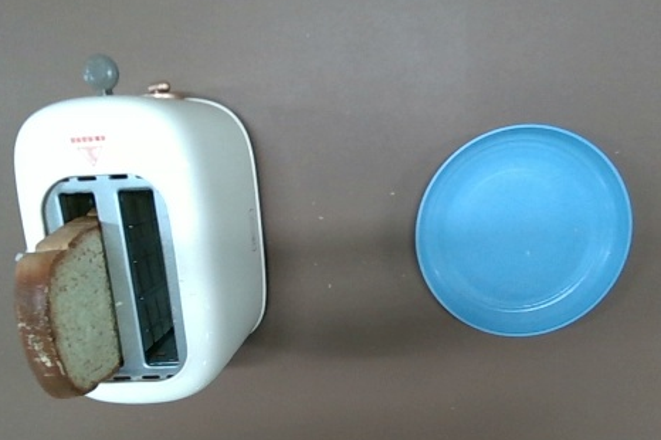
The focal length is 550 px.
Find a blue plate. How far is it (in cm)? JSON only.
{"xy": [525, 223], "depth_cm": 52.1}
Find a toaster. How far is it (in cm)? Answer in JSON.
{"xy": [162, 162], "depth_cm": 36.4}
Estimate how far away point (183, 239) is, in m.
0.377
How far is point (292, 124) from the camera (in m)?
0.511
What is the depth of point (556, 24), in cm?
48.2
